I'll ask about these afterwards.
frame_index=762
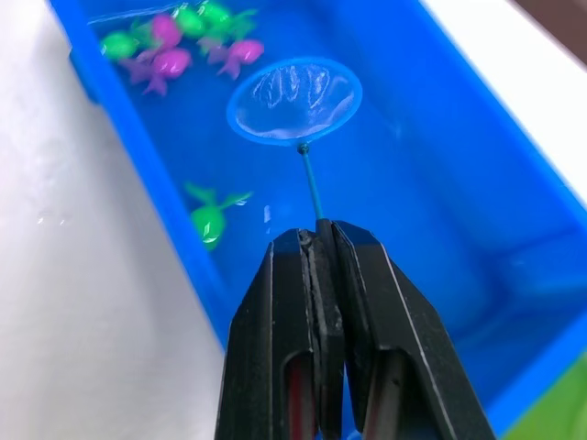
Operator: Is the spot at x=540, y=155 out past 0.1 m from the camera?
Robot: yes
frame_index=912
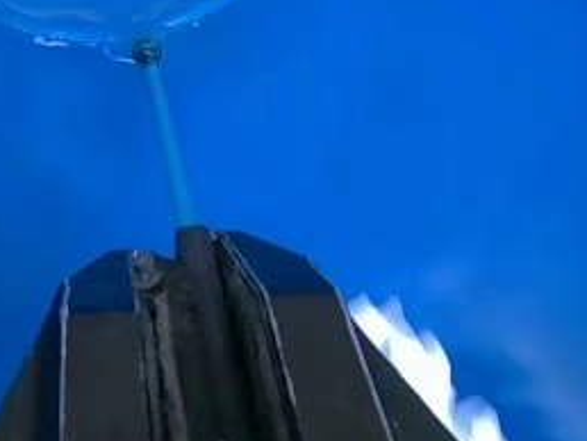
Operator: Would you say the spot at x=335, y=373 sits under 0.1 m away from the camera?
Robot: yes
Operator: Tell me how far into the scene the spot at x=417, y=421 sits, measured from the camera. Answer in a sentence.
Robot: That's 0.067 m.
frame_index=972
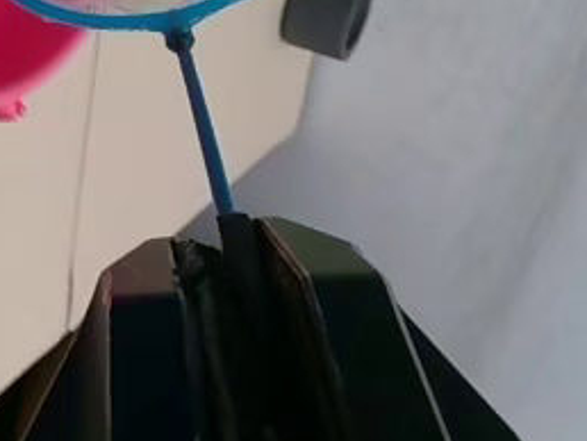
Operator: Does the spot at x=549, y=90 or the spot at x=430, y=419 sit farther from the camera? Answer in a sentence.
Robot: The spot at x=549, y=90 lies farther out.
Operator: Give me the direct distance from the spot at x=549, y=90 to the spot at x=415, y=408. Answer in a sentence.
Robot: The distance is about 0.798 m.
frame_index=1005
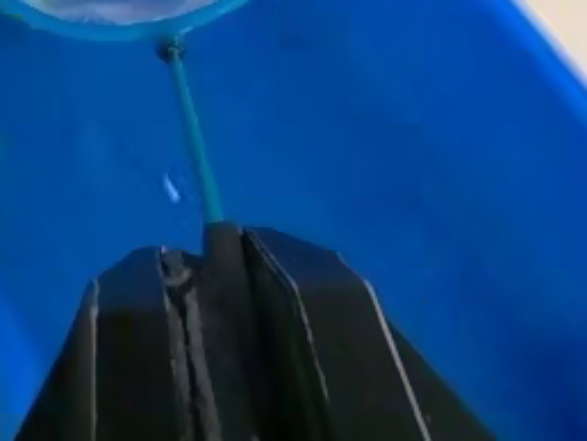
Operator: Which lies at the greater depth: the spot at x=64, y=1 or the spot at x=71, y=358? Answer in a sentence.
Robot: The farther one is the spot at x=64, y=1.
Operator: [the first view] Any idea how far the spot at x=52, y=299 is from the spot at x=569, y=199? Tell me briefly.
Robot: ~0.272 m
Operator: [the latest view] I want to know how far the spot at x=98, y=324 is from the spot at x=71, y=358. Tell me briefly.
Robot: 0.004 m
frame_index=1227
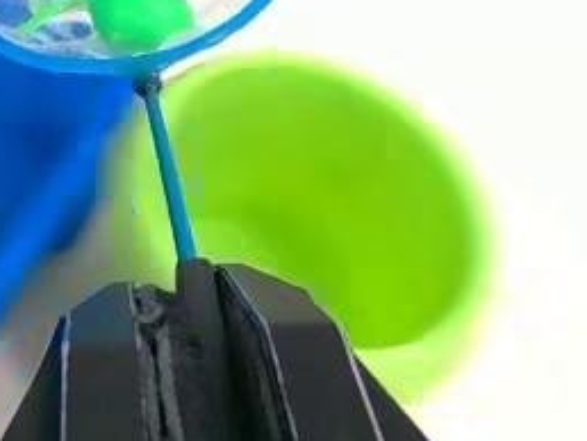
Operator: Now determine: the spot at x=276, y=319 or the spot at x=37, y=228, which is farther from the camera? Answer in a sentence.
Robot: My answer is the spot at x=37, y=228.
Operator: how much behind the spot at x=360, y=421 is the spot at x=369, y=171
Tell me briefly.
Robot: Roughly 0.214 m.
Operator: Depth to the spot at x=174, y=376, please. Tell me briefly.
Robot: Somewhere near 0.072 m.
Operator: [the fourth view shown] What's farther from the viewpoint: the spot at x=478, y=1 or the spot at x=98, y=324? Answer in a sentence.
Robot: It would be the spot at x=478, y=1.
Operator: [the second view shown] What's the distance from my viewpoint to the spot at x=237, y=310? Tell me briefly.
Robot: 0.078 m or so.
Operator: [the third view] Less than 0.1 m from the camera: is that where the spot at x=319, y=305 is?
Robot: yes
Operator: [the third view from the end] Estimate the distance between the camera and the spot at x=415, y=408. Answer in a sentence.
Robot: It's roughly 0.066 m from the lens.
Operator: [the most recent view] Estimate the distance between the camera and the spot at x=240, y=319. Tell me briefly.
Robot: 0.080 m.
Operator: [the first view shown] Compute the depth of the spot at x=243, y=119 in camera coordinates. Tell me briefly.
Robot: Somewhere near 0.192 m.
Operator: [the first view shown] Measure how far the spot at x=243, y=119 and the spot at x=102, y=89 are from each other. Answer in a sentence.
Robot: I get 0.068 m.
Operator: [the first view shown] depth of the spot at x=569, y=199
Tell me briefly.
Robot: Looks like 0.181 m.
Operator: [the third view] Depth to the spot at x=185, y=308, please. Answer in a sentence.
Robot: The camera is 0.075 m from the spot at x=185, y=308.
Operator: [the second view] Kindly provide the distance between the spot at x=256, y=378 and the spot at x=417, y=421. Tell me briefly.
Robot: approx 0.012 m
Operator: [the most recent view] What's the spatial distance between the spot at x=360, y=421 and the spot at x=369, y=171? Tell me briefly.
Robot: Approximately 0.216 m.
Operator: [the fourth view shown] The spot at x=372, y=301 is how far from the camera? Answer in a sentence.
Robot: I'd estimate 0.076 m.
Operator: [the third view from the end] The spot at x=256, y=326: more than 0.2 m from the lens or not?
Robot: no
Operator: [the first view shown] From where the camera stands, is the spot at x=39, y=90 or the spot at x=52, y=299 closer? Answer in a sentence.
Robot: The spot at x=52, y=299 is closest.
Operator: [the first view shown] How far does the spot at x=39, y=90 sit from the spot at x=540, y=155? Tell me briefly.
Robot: Around 0.300 m.
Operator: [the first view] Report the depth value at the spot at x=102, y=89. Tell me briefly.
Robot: Around 0.151 m.
